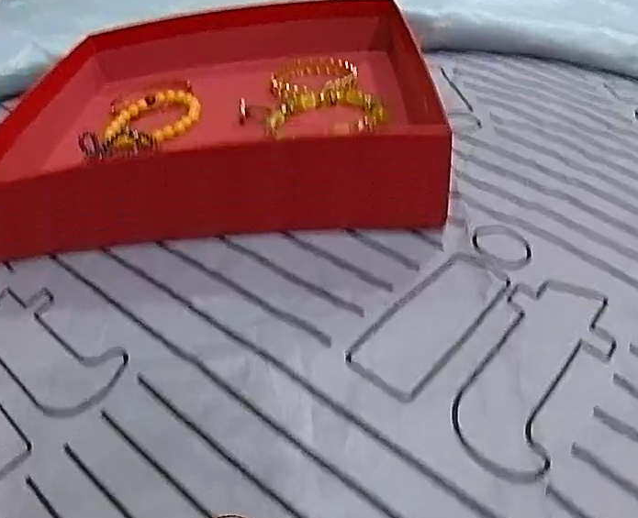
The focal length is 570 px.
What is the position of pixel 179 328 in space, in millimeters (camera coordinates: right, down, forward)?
(-55, 27, 218)

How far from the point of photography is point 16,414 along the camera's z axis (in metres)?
0.19

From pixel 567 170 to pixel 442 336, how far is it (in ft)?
0.49

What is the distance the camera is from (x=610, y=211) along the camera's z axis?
10.35 inches

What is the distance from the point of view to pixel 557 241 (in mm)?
245

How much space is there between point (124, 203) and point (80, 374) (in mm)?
81

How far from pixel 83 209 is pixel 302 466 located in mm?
156

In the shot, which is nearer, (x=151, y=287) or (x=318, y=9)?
(x=151, y=287)

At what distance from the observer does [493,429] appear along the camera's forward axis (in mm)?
175

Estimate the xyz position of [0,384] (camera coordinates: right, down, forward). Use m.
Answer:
(-0.131, 0.047, 0.205)

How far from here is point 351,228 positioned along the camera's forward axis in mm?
255

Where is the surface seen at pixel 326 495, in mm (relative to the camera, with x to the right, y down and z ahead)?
(3, 71, 162)

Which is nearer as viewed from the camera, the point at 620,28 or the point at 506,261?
the point at 506,261

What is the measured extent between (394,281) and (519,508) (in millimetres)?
104

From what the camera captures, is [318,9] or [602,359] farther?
[318,9]

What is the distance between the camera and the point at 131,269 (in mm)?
250

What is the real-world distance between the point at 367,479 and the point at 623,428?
0.09 meters

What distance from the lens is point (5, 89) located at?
1.490 ft

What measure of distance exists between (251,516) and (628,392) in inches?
5.53

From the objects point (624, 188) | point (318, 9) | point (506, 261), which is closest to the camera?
point (506, 261)

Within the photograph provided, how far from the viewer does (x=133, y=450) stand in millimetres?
177

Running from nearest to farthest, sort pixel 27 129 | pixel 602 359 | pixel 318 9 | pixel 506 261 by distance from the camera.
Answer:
pixel 602 359, pixel 506 261, pixel 27 129, pixel 318 9

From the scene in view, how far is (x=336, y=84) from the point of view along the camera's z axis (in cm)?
36.4
